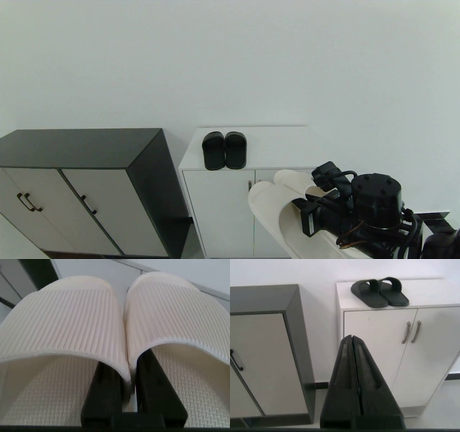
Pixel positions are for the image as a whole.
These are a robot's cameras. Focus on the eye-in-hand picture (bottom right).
Compute the depth of the white cabinet near (378, 341) in camera coordinates.
It's about 49.1 centimetres away.
Who's closer to the camera, the surface at (351, 305) or the surface at (280, 292)?
The surface at (351, 305) is in front.
ok so the surface at (302, 320) and the black cabinet near (243, 302), which one is further away from the camera in this shot
The surface at (302, 320) is the more distant one.
Please identify which of the surface at (406, 409) and the surface at (415, 297) is nearest the camera.
Looks like the surface at (415, 297).
Check: the surface at (294, 302) nearer than 100 centimetres to camera?
Yep
Say the depth of the surface at (294, 389).
I'd estimate 59.3 centimetres.
Calculate the distance from the surface at (302, 320) to the black cabinet near (243, 302).
My estimate is 23.2 centimetres.
